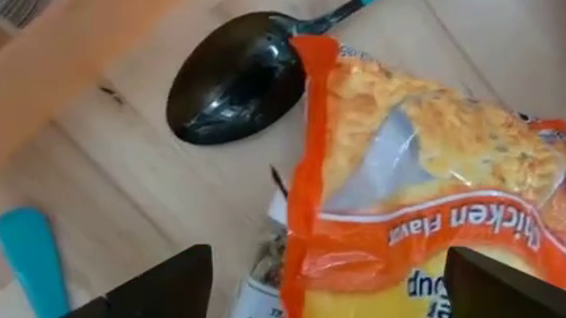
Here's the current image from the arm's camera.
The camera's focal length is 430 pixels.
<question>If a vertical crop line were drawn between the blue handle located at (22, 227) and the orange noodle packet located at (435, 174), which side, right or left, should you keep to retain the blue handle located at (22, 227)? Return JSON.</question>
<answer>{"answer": "left"}</answer>
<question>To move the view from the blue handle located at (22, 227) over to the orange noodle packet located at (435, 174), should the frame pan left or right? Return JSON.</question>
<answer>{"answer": "right"}</answer>
